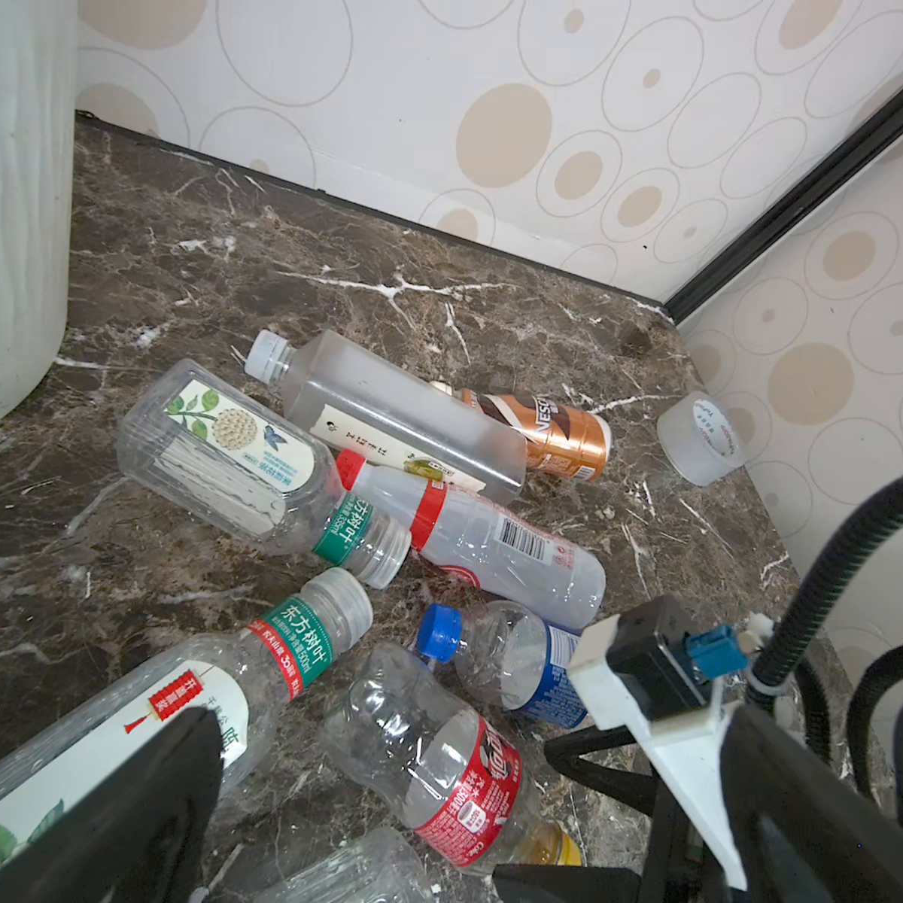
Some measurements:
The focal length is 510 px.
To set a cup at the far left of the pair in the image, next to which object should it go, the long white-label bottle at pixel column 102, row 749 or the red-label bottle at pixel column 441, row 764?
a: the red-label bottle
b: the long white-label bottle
b

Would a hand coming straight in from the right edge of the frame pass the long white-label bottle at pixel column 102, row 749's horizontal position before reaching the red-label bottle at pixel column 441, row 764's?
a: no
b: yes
a

